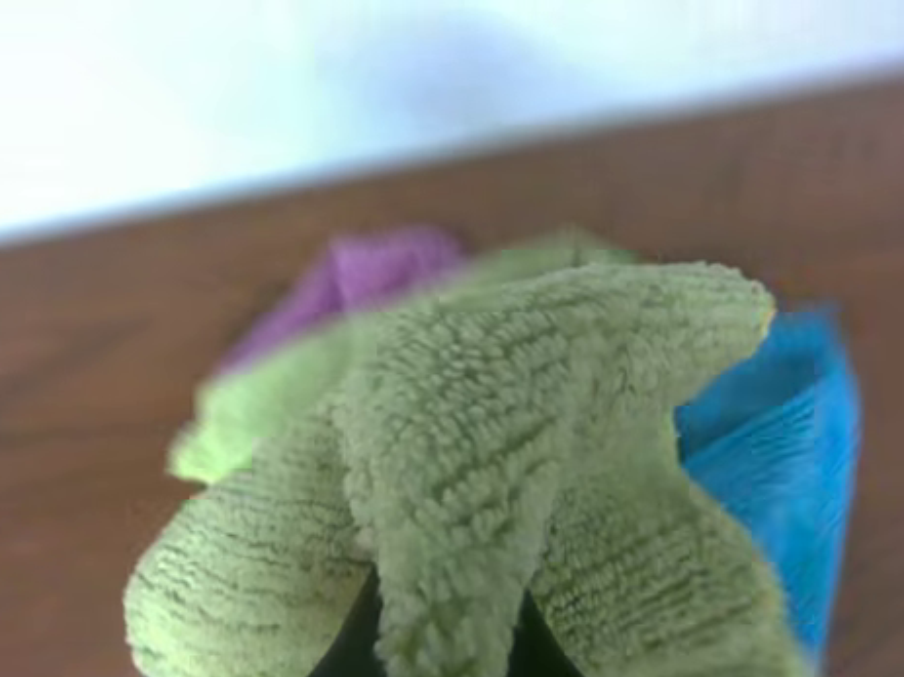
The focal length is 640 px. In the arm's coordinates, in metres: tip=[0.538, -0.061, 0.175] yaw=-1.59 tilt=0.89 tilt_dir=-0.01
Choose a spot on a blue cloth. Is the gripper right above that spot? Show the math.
Blue cloth: pixel (772, 420)
Where the gripper would land: (440, 630)
Error right in the picture ≈ 0.136 m
Error up in the picture ≈ 0.079 m
Picture right, in the arm's axes = (cos(yaw), sin(yaw)) = (cos(-1.59), sin(-1.59)) = (-0.019, -1.000)
Picture up, in the arm's axes = (-sin(yaw), cos(yaw)) = (1.000, -0.019)
Move = error right · picture right + error up · picture up = 0.136 · (-0.019, -1.000) + 0.079 · (1.000, -0.019) = (0.076, -0.138) m
New position = tip + move = (0.538, -0.061) + (0.076, -0.138) = (0.614, -0.199) m
Distance to move = √(0.076² + (-0.138)²) = 0.158 m
Lined up (within 0.02 m)? 0.158 ≥ 0.02, so no
